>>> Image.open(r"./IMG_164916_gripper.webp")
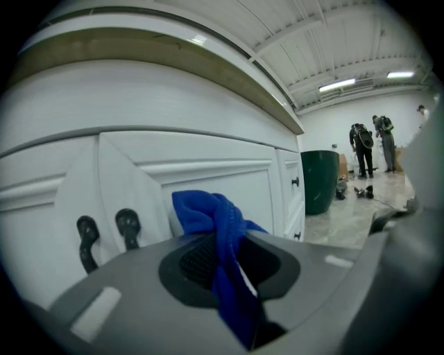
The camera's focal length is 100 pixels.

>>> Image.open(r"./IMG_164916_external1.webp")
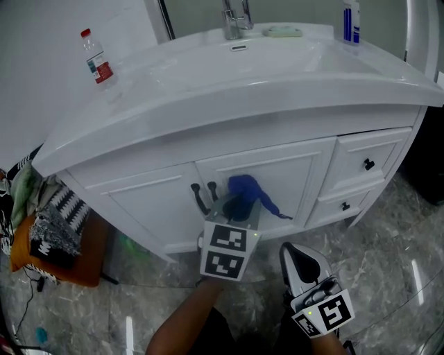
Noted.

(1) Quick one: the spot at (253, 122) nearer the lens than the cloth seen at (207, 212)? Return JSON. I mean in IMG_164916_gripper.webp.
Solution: {"result": false}
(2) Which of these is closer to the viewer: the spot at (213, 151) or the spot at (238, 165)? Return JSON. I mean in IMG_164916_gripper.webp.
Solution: {"result": "spot at (213, 151)"}
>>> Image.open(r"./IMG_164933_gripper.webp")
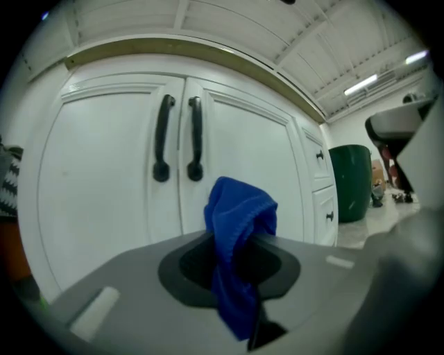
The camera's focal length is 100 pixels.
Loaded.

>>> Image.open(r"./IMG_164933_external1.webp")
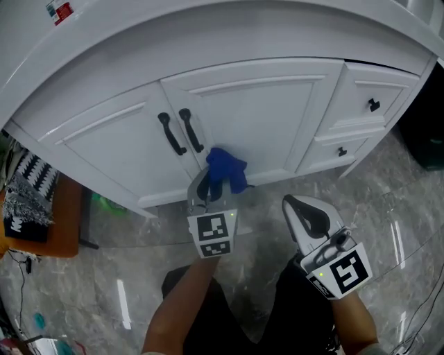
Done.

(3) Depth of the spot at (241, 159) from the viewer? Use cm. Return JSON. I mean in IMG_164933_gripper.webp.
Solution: {"result_cm": 15.3}
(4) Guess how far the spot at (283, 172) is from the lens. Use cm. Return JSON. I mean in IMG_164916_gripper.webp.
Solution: {"result_cm": 24.2}
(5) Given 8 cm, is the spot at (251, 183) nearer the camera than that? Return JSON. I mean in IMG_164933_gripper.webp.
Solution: {"result": false}
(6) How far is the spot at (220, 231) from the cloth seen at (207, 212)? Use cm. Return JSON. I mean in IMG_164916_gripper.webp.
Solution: {"result_cm": 2.1}
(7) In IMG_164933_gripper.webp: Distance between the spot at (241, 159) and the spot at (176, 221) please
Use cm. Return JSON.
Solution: {"result_cm": 11.9}
